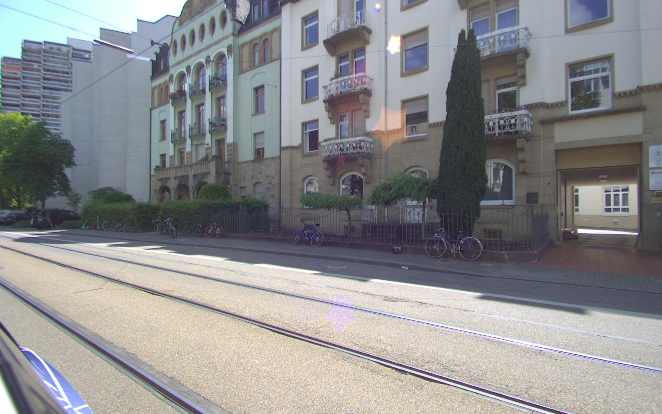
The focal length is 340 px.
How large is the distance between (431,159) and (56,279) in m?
15.6

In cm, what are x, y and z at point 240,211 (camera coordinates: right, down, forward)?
(-490, 32, 1970)

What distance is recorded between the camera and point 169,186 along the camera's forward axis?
29992mm

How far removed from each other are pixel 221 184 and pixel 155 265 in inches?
667

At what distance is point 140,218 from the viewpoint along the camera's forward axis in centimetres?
2468

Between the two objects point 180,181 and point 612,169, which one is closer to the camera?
point 612,169

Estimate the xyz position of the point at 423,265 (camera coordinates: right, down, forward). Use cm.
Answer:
(276, 165, 971)

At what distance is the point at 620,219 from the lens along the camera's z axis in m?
30.5

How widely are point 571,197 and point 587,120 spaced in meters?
13.0

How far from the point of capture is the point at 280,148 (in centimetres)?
2422

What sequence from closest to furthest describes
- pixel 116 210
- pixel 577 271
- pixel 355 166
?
pixel 577 271, pixel 355 166, pixel 116 210

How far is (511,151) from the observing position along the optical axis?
14958mm

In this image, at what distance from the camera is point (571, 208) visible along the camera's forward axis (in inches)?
948

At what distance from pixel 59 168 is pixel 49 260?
37975 millimetres

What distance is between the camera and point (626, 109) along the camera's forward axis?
1261 centimetres

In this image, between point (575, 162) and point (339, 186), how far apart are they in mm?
11617

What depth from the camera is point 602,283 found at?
759 centimetres

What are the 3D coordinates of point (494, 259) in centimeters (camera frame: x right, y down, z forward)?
(492, 154, 1005)

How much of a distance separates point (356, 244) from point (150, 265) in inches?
275

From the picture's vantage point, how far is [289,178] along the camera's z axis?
23.6 meters

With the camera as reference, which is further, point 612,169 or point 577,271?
point 612,169

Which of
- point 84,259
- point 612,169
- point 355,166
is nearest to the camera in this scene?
point 84,259

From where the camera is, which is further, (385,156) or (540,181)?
(385,156)
